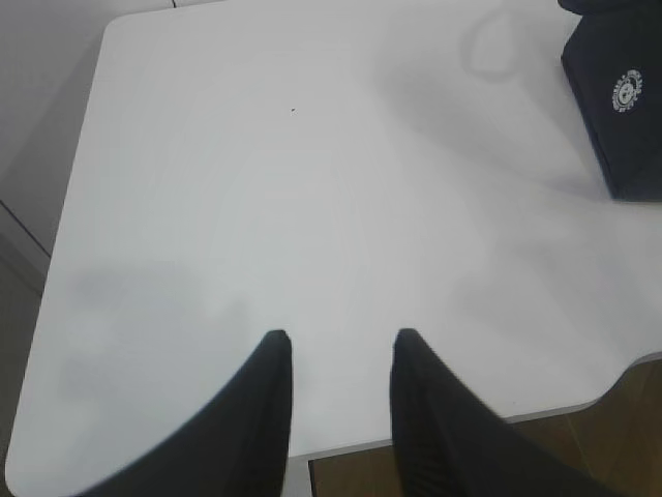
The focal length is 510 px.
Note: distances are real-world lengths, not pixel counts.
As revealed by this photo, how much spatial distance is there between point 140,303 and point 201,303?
49 millimetres

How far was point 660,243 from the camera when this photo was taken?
400 millimetres

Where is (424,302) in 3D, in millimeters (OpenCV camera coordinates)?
(71, 54, 386)

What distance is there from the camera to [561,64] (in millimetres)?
544

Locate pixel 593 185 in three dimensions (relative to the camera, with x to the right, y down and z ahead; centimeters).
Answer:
(22.5, -3.9, 44.1)

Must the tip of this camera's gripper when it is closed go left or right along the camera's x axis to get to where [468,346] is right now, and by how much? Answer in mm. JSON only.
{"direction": "right", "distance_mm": 94}

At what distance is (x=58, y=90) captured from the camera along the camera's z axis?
27.33 inches

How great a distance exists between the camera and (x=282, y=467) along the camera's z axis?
0.105 meters

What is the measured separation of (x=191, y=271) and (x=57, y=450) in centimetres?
15.3

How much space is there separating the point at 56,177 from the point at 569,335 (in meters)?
0.742

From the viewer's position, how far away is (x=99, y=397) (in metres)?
0.362

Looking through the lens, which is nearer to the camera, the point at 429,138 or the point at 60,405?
the point at 60,405

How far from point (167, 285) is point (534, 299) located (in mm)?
286

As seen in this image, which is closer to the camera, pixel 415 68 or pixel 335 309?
pixel 335 309

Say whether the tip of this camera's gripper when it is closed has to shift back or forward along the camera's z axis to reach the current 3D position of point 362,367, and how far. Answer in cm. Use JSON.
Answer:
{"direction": "forward", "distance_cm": 23.9}

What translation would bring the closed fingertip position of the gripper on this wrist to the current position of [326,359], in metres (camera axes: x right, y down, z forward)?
(-0.006, 0.056, 0.245)

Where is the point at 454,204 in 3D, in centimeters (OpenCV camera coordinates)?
(10.7, -2.4, 44.2)

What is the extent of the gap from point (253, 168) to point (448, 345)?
24.6 cm

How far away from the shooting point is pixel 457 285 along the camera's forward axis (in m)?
0.393

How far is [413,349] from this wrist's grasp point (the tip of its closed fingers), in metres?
0.023

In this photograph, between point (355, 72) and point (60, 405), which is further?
point (355, 72)

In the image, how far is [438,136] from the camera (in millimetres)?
495

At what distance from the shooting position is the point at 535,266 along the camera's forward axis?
397 millimetres

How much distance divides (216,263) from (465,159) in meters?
0.244

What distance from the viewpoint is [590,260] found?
0.397 m
